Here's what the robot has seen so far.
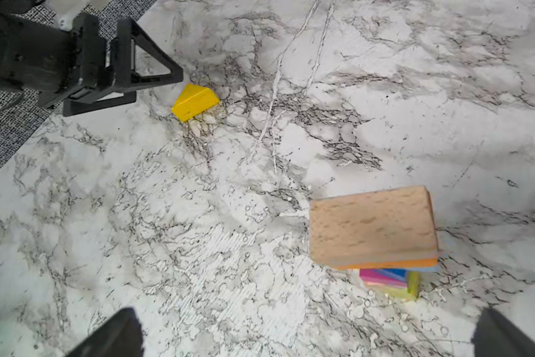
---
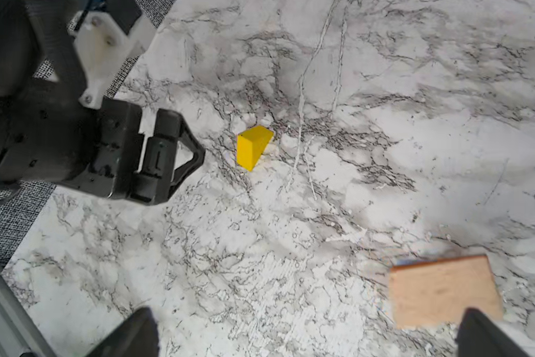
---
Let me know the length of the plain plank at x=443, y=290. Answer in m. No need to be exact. 0.06 m
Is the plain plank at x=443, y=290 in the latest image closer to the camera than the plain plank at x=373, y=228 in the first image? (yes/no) No
